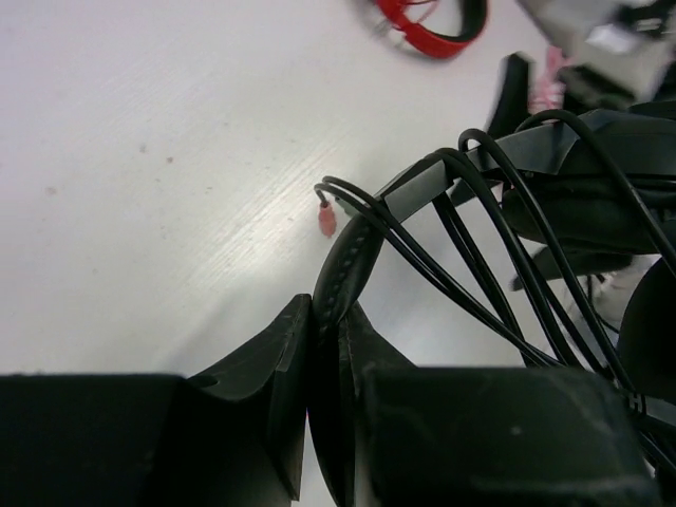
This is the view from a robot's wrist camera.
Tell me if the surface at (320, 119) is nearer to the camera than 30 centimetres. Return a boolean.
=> false
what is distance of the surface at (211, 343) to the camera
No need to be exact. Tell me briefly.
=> 40 centimetres from the camera.
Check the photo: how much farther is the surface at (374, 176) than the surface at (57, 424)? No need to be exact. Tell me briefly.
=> Something like 45 centimetres.
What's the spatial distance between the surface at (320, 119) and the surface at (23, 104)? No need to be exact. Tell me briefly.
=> The distance is about 28 centimetres.
